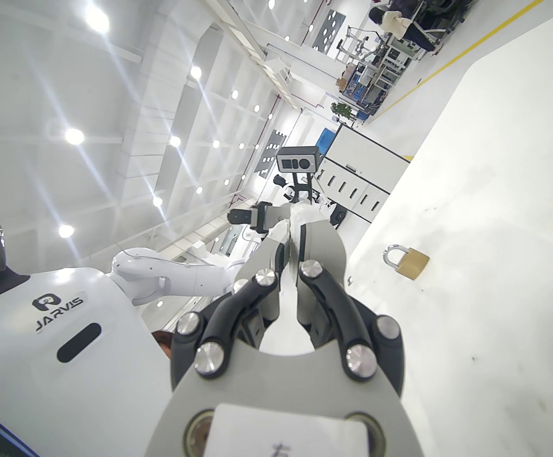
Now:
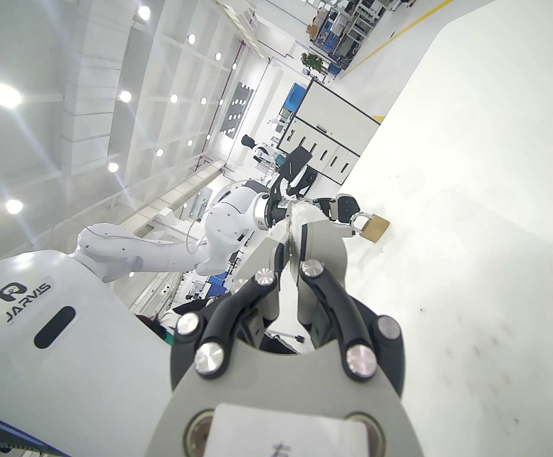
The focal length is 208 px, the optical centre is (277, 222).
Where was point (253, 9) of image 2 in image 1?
[288, 68]
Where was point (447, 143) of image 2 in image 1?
[486, 173]
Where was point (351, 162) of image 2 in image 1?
[381, 200]
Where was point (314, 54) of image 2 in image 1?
[343, 103]
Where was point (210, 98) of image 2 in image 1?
[247, 144]
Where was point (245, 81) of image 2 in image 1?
[279, 128]
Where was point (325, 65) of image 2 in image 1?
[354, 113]
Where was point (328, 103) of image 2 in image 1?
[357, 145]
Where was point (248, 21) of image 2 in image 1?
[284, 78]
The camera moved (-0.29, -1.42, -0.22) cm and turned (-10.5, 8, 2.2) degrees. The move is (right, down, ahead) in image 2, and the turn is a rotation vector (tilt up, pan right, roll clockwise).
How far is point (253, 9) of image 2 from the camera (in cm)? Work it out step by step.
In image 1: (288, 68)
Lens distortion: too large to triangulate
Depth by eye ≈ 455.3 cm
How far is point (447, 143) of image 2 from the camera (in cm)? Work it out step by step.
In image 1: (486, 173)
Lens distortion: too large to triangulate
Depth by eye ≈ 29.8 cm
